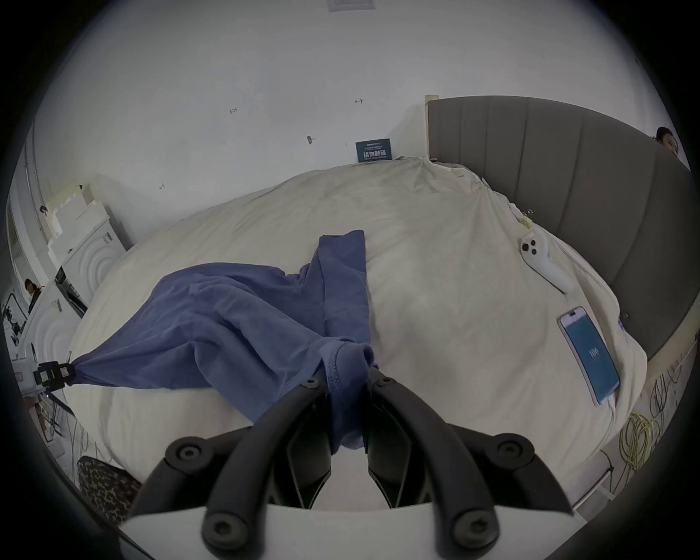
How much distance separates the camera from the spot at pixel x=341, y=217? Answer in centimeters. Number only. 48.0
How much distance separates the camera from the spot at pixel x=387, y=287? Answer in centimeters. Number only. 30.2
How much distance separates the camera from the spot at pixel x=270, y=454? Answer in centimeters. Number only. 4.3
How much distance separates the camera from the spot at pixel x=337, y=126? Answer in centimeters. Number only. 83.0
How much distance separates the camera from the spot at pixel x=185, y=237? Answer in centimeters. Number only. 66.4
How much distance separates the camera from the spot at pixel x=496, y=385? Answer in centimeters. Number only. 17.5
